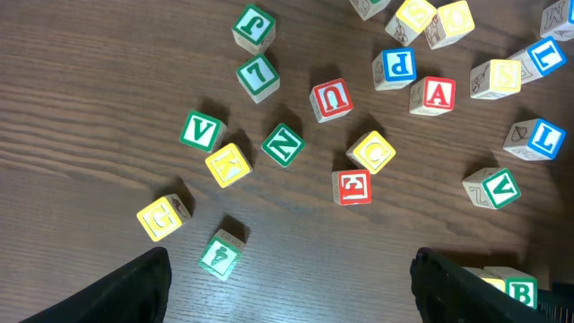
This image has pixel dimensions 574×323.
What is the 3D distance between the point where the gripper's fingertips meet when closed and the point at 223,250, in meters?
0.175

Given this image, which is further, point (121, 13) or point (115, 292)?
point (121, 13)

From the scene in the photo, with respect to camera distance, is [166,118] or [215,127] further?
[166,118]

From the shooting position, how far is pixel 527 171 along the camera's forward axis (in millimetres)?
300

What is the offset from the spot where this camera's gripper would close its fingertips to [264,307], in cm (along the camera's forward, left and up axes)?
(19.0, 2.4, -10.9)

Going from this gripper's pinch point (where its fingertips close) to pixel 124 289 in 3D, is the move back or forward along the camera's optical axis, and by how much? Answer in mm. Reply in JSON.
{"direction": "back", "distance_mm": 22}

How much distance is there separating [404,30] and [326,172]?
0.511ft

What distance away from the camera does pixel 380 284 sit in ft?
0.953

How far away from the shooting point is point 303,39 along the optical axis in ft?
0.966

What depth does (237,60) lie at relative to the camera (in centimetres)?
29.1

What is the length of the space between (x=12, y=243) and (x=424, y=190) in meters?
0.406

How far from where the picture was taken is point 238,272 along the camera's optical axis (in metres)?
0.285

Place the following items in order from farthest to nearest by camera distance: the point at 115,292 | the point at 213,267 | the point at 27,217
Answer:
the point at 27,217, the point at 213,267, the point at 115,292

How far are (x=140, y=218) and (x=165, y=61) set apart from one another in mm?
153

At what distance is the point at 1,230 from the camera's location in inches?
10.88

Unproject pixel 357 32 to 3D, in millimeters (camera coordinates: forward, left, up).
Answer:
(297, -70, 132)

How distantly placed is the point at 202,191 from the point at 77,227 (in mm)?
125

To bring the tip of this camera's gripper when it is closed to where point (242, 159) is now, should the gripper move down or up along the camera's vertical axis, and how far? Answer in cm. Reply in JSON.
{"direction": "up", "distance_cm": 3.6}

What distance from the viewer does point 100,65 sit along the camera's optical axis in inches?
11.23

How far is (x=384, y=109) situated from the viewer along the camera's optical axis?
296 millimetres

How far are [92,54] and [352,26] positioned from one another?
0.262m

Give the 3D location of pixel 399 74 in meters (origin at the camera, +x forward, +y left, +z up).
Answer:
(0.267, -0.101, 0.081)

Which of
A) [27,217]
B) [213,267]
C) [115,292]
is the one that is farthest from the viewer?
[27,217]

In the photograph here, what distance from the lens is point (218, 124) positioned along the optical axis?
258 mm

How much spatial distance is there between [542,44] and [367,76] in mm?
164

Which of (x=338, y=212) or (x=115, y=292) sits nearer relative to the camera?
(x=115, y=292)

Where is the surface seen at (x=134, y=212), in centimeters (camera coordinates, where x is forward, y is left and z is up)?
(28.2, 15.1, -4.9)
